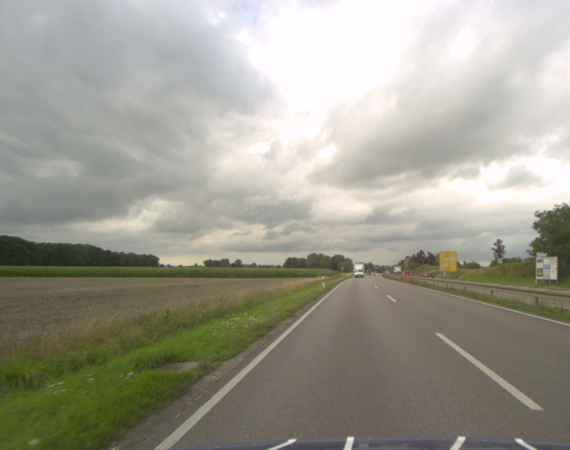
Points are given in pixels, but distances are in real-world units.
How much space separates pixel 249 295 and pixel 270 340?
430 inches

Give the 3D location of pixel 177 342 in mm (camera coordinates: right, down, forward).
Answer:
(-2617, 3004, 8685)

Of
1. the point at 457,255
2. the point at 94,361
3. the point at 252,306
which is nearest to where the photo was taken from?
the point at 94,361

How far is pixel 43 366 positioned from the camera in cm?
691

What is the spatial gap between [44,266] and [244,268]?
1454 inches

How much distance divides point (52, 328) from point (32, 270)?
7224cm

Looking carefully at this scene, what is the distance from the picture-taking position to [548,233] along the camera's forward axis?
107ft

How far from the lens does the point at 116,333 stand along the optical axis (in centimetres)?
897

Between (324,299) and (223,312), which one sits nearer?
(223,312)

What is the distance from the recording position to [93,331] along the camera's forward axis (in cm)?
871

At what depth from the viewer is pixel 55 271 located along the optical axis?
70206 millimetres

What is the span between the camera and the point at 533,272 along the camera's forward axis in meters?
39.2

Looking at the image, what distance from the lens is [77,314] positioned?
12.1m

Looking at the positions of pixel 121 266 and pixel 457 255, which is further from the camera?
pixel 121 266

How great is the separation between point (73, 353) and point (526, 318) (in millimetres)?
11927

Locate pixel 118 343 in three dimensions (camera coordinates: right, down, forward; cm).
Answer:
(-395, 296, 872)

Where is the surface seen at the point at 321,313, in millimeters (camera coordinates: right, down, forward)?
(1448, 3386, 12153)

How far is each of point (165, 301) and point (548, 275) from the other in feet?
128

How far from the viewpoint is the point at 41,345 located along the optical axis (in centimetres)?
726

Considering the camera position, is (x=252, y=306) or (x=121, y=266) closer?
(x=252, y=306)

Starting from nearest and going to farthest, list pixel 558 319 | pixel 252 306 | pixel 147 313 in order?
1. pixel 558 319
2. pixel 147 313
3. pixel 252 306

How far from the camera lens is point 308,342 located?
7315 millimetres

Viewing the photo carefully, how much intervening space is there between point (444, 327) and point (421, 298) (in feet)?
29.5
